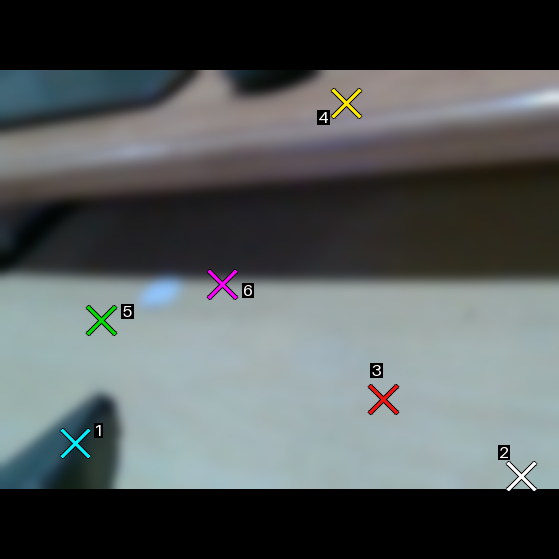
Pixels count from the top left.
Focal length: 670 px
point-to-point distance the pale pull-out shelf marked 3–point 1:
0.20 m
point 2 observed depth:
0.22 m
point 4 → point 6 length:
0.14 m
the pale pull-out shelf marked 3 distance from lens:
0.27 m
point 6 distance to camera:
0.38 m
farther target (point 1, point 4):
point 4
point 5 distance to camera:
0.40 m
